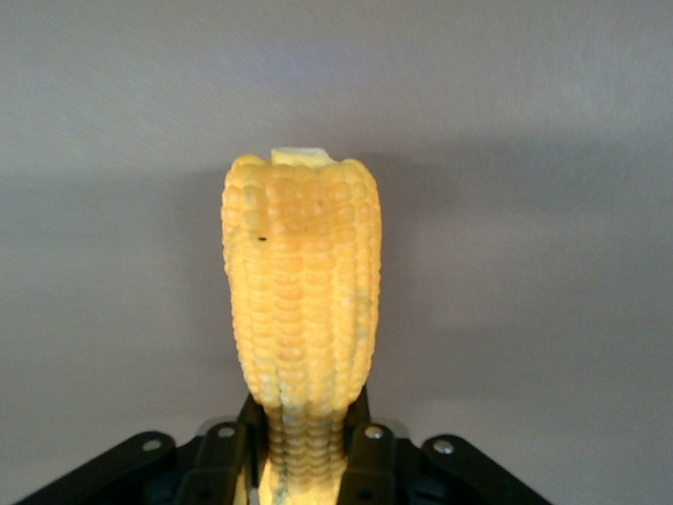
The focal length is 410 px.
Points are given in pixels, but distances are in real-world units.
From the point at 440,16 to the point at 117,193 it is 14.1cm.
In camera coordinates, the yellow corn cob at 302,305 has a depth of 10.8cm.
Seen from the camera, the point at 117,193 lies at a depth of 16.4cm.
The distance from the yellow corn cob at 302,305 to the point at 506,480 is 6.5cm.
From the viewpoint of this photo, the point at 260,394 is 12.1cm away.
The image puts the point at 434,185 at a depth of 16.0cm.
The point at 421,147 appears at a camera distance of 15.6cm.
